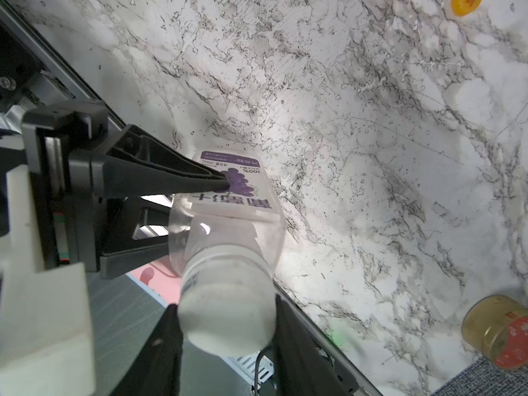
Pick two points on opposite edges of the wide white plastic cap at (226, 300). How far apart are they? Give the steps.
Actual size ≈ 3.5 cm
Edges: (179, 300), (274, 300)
Apparent size = 274 - 179 = 95 px
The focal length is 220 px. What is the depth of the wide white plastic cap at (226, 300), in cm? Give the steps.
Distance from the camera = focal length × actual size / apparent size = 220 × 3.5 / 95 = 8.1 cm
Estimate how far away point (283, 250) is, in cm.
31.2
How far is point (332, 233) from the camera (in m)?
0.314
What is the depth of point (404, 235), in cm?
32.5
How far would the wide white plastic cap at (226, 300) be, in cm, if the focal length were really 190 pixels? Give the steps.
Distance from the camera = focal length × actual size / apparent size = 190 × 3.5 / 95 = 7.0 cm
